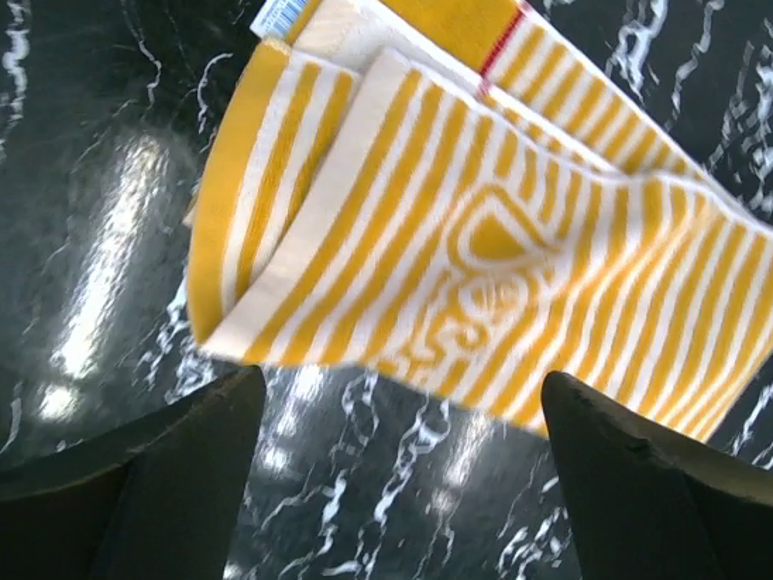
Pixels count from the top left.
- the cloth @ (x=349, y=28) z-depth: 10.3in
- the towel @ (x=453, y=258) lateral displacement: 1.0in right
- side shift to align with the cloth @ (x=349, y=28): 1.1in left
